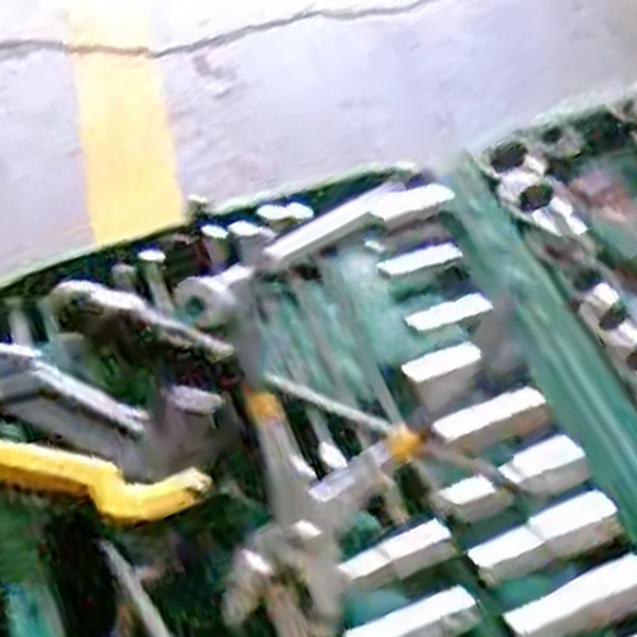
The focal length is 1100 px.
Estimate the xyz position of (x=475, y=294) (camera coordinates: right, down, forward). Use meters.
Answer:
(0.095, -0.015, 0.663)

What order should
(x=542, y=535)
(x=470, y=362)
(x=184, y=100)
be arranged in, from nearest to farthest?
(x=542, y=535) < (x=470, y=362) < (x=184, y=100)

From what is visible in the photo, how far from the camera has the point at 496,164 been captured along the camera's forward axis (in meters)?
0.705

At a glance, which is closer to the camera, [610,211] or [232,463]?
[232,463]

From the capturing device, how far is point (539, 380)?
626mm

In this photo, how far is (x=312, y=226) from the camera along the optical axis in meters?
0.700

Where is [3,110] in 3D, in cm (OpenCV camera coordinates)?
(-53.0, -35.1, 186.3)

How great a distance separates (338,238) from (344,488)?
0.568 ft

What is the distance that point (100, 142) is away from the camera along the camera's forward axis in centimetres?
182.7

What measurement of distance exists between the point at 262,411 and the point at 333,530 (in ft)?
0.251

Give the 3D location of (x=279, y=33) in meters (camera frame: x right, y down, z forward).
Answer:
(-0.071, -0.510, 1.941)

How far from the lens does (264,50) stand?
6.288 ft

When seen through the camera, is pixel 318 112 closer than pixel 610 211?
No

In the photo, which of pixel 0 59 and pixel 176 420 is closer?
pixel 176 420

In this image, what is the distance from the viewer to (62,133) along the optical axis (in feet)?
6.057

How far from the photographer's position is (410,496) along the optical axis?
0.593m

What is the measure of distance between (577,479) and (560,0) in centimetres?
159.4

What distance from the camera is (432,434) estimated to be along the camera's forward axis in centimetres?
61.4

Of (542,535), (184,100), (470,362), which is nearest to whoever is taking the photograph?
(542,535)

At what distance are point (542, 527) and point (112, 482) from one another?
22.7 cm

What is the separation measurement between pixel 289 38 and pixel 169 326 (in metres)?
1.369

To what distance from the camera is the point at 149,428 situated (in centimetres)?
60.4

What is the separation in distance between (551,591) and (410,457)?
0.101 meters
